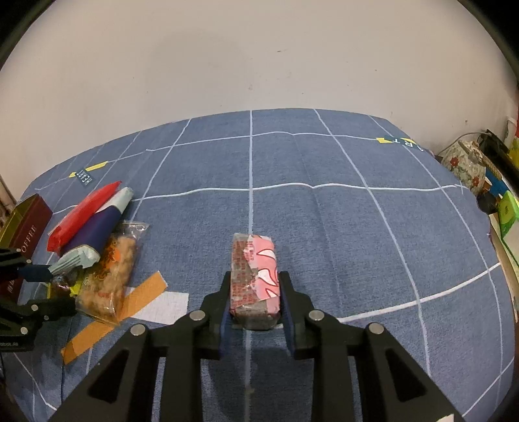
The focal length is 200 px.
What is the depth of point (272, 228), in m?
0.158
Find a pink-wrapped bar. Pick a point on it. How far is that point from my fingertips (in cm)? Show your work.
Where the fingertips would meet: pixel (257, 278), depth ≈ 12.9 cm
Pink-wrapped bar: pixel (255, 284), depth ≈ 9.6 cm
Ahead = object depth - fingertip depth = 9.6 - 12.9 = -3.3 cm
Right of the fingertips ≈ -0.2 cm
Down from the fingertips ≈ -0.6 cm
Straight-line distance = sqrt(ahead^2 + right^2 + down^2) = sqrt((-3.3)^2 + (-0.2)^2 + (-0.6)^2) = 3.4 cm
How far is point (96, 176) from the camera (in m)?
0.261
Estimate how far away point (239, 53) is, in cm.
26.7
